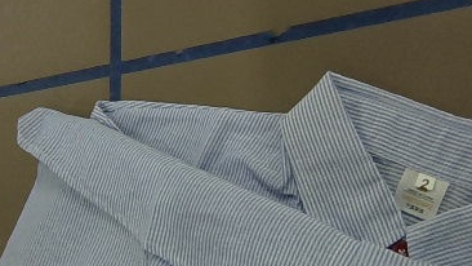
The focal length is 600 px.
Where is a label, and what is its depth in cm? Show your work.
Position in the image: (421, 193)
Edge pixels: (397, 185), (440, 203)
Span in pixels = √((440 - 397)² + (203 - 185)²) = 47 px
True span ≈ 2.5 cm
Depth = focal length × true span / span in pixels = 600 × 2.5 / 47 = 31.9 cm
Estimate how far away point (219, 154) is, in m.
0.384
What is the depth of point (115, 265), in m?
0.406
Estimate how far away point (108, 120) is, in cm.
42.2
